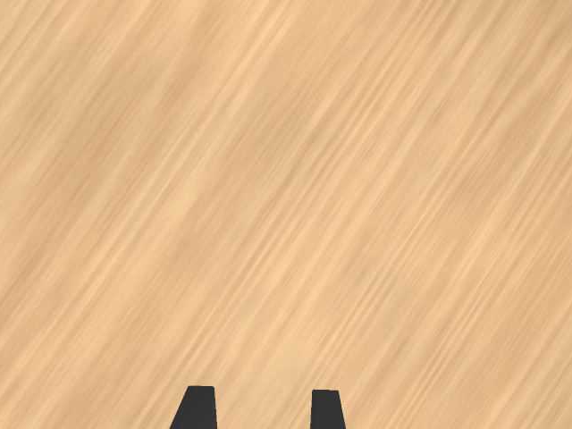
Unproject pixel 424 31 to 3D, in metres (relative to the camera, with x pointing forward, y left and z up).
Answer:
(0.151, -0.049, 0.064)

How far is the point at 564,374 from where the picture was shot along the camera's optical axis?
17.8 cm

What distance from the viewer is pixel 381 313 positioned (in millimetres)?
159

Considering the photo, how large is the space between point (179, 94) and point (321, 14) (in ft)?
0.175

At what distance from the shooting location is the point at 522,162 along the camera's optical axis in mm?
164

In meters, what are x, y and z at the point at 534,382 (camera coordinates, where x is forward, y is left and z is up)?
(0.175, -0.102, -0.069)

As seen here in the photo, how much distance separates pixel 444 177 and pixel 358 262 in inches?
1.75

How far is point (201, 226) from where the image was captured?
0.143m

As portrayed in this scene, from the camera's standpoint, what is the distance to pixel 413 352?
16.3 cm

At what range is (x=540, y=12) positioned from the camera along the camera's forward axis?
15.9cm

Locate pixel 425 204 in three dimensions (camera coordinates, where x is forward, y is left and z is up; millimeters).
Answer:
(158, -51, 4)

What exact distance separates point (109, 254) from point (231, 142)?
5.1 centimetres

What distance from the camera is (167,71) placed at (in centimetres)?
13.6

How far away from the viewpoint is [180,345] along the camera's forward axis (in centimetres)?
14.6

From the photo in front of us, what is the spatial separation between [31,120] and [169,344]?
3.14 inches

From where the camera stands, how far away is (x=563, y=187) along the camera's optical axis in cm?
16.9

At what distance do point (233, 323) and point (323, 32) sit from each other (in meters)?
0.101
